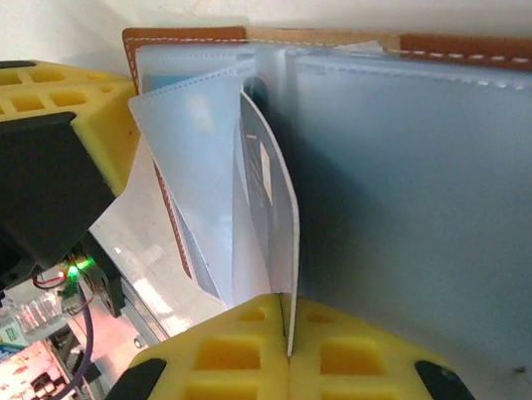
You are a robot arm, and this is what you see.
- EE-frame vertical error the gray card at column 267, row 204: Up 2 centimetres
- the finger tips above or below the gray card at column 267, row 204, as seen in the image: Below
